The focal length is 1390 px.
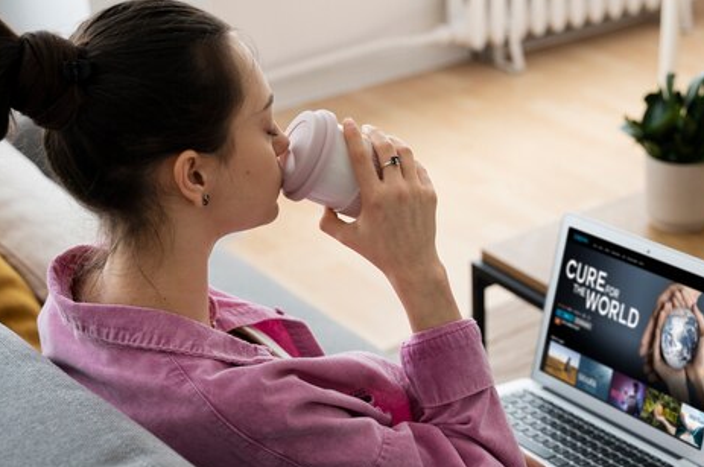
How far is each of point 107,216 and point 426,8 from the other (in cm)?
311

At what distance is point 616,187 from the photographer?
3.54 meters

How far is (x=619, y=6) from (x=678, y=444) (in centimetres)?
293

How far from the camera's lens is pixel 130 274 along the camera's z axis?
1299 millimetres

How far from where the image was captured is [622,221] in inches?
96.9

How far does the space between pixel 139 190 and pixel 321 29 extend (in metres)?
2.87

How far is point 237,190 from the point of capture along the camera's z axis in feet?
4.25

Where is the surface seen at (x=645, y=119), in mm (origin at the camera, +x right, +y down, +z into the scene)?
(497, -193, 2349)

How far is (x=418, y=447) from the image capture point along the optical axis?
1273mm

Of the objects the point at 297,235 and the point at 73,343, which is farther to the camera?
the point at 297,235

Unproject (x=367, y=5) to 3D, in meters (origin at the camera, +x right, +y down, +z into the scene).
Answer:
(0.05, -0.68, 4.15)

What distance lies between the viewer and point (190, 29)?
1253mm

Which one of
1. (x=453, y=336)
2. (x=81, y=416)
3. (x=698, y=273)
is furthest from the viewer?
(x=698, y=273)

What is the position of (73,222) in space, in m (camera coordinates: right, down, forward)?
(-0.38, -0.01, 1.92)

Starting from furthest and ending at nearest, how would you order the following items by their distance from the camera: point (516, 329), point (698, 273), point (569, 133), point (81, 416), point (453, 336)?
point (569, 133)
point (516, 329)
point (698, 273)
point (453, 336)
point (81, 416)

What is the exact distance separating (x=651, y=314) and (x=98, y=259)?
0.76m

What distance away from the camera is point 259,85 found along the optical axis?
1.31m

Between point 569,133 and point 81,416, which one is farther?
point 569,133

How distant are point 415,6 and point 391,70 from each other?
208mm

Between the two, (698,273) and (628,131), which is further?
(628,131)

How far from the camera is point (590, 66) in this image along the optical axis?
431 cm

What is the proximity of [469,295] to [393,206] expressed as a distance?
1740mm

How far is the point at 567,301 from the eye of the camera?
190 cm
